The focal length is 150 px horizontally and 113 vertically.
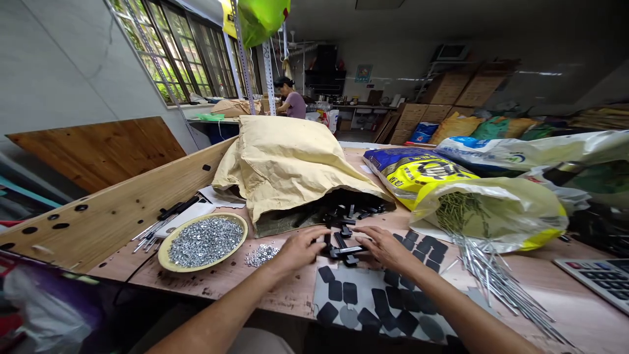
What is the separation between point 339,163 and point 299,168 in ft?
0.576

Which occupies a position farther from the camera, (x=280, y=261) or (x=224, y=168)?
(x=224, y=168)

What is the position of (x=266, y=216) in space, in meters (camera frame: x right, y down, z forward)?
(-0.127, 0.171, 0.480)

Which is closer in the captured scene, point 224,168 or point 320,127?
point 224,168

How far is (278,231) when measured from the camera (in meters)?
0.434

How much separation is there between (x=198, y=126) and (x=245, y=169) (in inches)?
69.02

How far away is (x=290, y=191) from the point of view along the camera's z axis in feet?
1.491

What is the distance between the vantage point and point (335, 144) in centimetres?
63.6

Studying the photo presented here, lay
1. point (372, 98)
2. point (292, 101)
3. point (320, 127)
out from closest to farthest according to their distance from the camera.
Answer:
point (320, 127), point (292, 101), point (372, 98)

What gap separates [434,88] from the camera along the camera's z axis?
2.045m

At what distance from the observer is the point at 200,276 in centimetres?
32.2

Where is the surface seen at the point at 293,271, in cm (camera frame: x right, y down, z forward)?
(-2.4, 22.3, 27.1)

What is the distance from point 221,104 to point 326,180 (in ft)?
6.525

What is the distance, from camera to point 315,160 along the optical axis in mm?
557

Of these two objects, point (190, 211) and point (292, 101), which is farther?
point (292, 101)

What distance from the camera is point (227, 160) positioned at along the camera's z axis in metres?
0.599

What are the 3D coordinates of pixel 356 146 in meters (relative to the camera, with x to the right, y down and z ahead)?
(0.352, -0.269, 1.097)

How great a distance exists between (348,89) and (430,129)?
7.122ft

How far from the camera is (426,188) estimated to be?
1.378 feet

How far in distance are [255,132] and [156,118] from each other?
3.212 feet

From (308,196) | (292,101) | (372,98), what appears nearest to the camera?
(308,196)

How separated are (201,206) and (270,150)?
1.086ft

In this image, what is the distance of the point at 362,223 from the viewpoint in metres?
0.460
